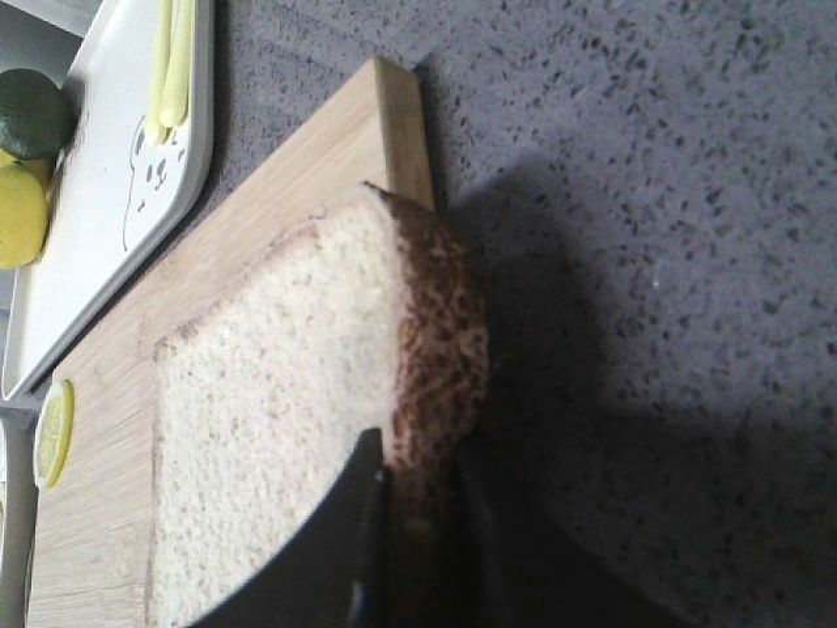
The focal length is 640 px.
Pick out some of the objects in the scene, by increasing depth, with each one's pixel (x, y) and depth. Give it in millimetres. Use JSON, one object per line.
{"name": "bread slice", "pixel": [366, 314], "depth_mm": 129}
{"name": "wooden cutting board", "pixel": [90, 561], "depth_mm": 282}
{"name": "pale yellow stick", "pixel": [174, 107], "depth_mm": 338}
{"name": "yellow lemon slice", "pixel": [54, 428], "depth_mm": 353}
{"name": "pale yellow stick", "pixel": [156, 134], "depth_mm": 354}
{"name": "white tray", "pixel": [114, 196], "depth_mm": 416}
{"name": "yellow fruit", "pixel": [42, 168], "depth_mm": 562}

